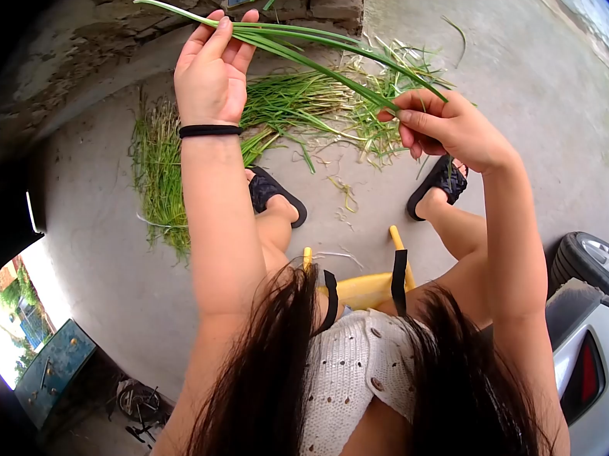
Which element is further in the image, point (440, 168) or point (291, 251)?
point (291, 251)

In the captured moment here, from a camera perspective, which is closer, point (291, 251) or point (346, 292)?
point (346, 292)

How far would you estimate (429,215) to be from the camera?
0.539 m

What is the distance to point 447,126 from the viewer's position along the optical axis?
0.165m

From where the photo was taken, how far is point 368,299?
536 millimetres

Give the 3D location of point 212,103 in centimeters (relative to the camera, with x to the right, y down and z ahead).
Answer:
(-7.4, -9.6, 15.6)

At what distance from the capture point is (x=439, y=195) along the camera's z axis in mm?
552

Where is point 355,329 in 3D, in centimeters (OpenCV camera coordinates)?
(6.3, 12.9, 27.3)

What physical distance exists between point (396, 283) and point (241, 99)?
0.434 metres

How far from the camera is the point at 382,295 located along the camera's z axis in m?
0.532

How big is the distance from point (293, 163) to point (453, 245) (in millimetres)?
505

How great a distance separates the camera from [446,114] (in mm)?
170

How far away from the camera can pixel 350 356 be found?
8.58 inches

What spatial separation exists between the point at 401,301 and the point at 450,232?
174 mm

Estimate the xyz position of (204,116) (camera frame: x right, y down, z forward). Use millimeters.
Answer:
(-80, -88, 160)

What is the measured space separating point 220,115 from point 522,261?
1.034ft

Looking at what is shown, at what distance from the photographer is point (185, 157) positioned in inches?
6.87

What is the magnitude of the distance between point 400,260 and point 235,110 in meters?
0.489

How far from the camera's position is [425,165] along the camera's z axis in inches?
24.92

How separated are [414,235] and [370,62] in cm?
56.9
